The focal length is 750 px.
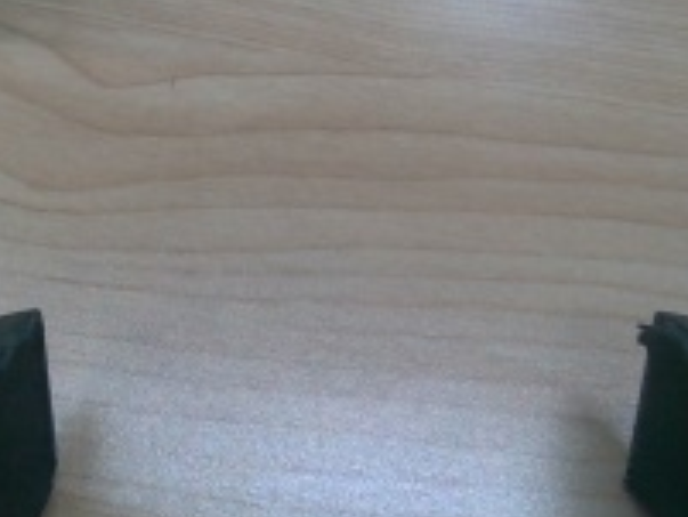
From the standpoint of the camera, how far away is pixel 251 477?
10.1 cm

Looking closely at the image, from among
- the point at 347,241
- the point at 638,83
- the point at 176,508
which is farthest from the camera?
the point at 638,83

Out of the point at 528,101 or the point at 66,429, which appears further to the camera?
the point at 528,101

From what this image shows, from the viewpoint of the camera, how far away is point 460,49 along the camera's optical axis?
14.8 cm

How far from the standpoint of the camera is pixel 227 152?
0.429 ft

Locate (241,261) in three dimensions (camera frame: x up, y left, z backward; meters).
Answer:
(-0.001, 0.017, -0.119)

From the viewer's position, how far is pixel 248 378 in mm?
109

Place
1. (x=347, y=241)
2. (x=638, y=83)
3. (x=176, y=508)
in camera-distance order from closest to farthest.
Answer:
(x=176, y=508) < (x=347, y=241) < (x=638, y=83)

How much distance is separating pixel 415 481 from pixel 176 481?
0.033 metres

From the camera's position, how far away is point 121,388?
0.106 meters

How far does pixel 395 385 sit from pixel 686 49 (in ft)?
0.305

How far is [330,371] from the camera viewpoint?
110 mm

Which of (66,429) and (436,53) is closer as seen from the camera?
(66,429)

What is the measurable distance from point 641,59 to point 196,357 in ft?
0.338

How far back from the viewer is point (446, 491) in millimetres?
102

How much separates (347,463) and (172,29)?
3.61 inches

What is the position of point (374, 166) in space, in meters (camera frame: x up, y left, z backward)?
(0.016, -0.005, -0.132)

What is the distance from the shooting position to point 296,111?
0.450ft

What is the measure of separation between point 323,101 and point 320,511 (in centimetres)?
7.5

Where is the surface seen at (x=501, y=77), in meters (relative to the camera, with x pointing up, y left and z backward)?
(0.034, -0.029, -0.145)

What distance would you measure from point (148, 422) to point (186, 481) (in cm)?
1.0

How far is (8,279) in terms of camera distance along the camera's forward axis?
4.49 inches
